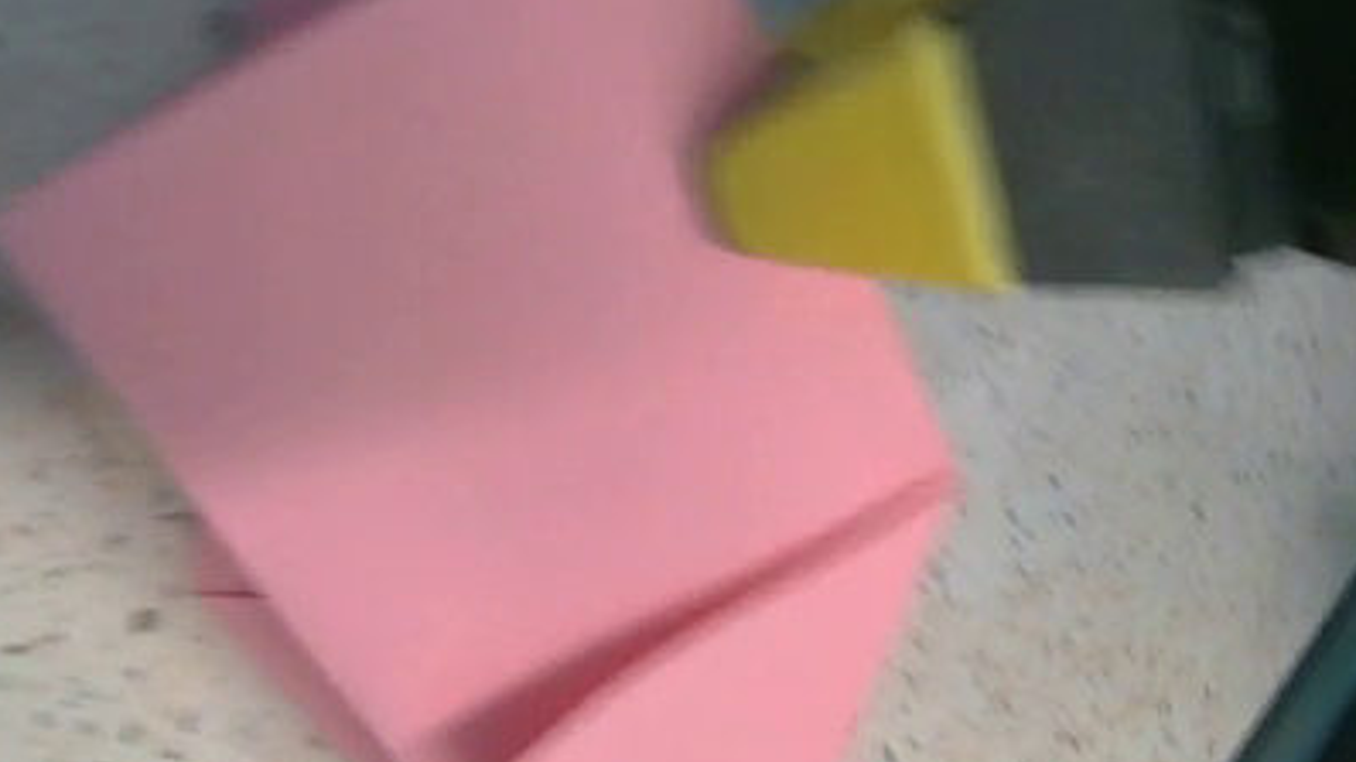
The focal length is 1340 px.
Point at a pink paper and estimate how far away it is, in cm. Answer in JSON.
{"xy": [568, 486], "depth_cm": 18.2}
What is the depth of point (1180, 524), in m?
0.350
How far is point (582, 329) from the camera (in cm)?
17.7
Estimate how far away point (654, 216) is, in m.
0.177
